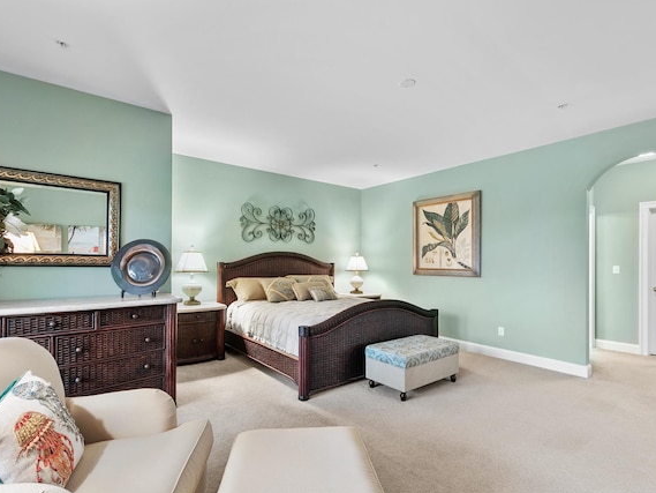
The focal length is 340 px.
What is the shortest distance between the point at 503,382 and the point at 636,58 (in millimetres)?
2893

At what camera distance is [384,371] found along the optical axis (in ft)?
10.2

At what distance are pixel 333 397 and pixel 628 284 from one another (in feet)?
14.7

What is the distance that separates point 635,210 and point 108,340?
6318 mm

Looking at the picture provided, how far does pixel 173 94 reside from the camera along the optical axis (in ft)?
9.22

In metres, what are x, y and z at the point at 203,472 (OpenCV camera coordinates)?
(-0.51, 0.92, 1.33)

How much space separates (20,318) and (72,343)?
342 mm

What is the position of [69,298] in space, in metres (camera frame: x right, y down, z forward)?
(-2.07, 0.42, 2.63)

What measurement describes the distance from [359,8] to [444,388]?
319 centimetres

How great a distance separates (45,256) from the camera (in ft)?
8.43

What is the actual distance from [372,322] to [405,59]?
7.76 feet

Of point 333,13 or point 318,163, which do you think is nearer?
point 333,13

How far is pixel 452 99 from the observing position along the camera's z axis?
9.79ft

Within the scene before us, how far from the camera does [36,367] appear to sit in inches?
53.9

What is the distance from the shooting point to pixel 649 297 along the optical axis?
4.59m

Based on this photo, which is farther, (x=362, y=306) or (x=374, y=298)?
(x=374, y=298)

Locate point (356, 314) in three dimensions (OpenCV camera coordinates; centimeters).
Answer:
(29, 69, 339)

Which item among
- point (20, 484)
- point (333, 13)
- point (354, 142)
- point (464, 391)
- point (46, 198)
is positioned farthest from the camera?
point (354, 142)

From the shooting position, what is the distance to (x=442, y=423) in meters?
2.58

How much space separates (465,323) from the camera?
4.80 meters

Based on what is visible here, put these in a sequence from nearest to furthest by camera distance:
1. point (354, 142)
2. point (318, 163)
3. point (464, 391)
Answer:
point (464, 391) < point (354, 142) < point (318, 163)

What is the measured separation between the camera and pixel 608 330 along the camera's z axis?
493 centimetres

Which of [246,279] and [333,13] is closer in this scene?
[333,13]
